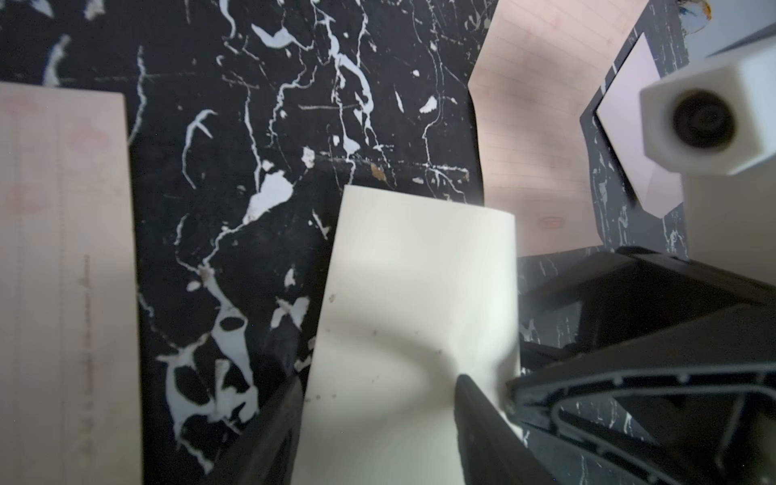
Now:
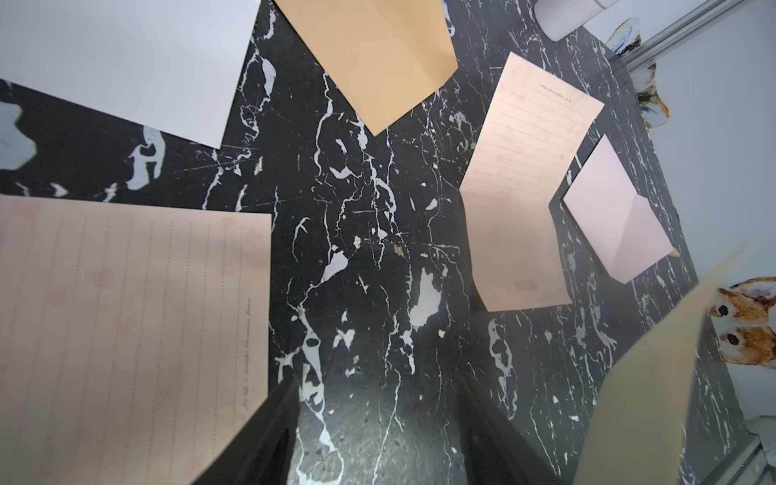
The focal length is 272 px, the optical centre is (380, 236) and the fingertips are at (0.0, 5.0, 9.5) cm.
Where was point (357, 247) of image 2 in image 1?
[308, 165]
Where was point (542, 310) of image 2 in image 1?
[569, 254]
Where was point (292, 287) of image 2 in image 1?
[185, 233]
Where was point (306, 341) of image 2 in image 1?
[219, 322]
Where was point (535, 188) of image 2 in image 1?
[567, 92]
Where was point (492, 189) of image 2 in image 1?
[513, 88]
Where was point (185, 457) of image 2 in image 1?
out of view
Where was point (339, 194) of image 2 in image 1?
[273, 74]
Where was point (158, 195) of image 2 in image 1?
out of view
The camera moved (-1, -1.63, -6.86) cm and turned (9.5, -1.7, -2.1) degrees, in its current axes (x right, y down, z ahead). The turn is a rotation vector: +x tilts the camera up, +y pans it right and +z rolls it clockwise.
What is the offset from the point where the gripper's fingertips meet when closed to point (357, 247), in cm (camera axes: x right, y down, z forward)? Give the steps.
Same point in image 1: (308, 165)
Lens distortion: small
Without the rotation = (308, 165) rotated by (-9.5, 1.7, 2.1) degrees = (320, 210)
Parallax in x = 320 − 357 = -37 px
Pixels from centre = 320 − 380 = -60 px
Depth = (focal length × move right − pixels from centre × move ahead) / parallax = (272 × (-1) − (-60) × (-6.86)) / (-37) = (-272 − 411.6) / (-37) = -683.6 / (-37) = 18.5 cm
Right of the camera = (x − centre x) × depth / focal length = (357 − 380) × 18.5 / 272 = -1.6 cm
Down from the camera = (y − centre y) × depth / focal length = (247 − 236) × 18.5 / 272 = 0.7 cm
Offset = (right, down, depth) − fingertips = (-1.6, 0.7, 18.5) − (0.0, 5.0, 9.5) = (-1.6, -4.3, 9.0) cm
If I closed now, would that point be between the fingertips? no
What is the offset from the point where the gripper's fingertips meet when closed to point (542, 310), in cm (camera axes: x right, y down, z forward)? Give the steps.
Same point in image 1: (569, 254)
Lens distortion: small
Without the rotation = (569, 254) rotated by (-9.5, 1.7, 2.1) degrees = (585, 309)
Parallax in x = 585 − 542 = 43 px
Pixels from centre = 585 − 380 = 205 px
Depth = (focal length × move right − pixels from centre × move ahead) / parallax = (272 × (-1) − 205 × (-6.86)) / 43 = (-272 − (-1406.3)) / 43 = 1134.3 / 43 = 26.4 cm
Right of the camera ≈ 15.8 cm
Down from the camera ≈ 6.8 cm
Offset = (right, down, depth) − fingertips = (15.8, 6.8, 26.4) − (0.0, 5.0, 9.5) = (15.8, 1.8, 16.9) cm
If I closed now, would that point be between the fingertips? no
